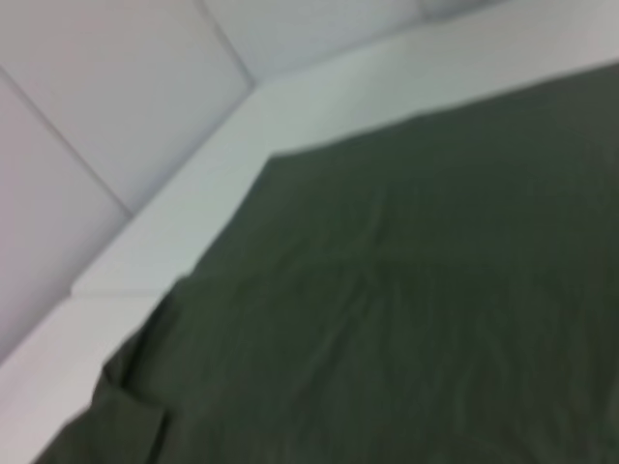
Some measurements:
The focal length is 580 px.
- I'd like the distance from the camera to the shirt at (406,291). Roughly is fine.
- I'd say 18 inches.
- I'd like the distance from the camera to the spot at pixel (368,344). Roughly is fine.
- I'd say 17 inches.
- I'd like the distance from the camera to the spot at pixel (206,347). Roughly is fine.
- I'd say 22 inches.
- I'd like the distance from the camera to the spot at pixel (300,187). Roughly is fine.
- I'd say 28 inches.
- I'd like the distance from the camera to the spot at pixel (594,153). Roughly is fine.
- I'd say 19 inches.
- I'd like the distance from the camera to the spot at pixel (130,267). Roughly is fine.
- I'd say 32 inches.
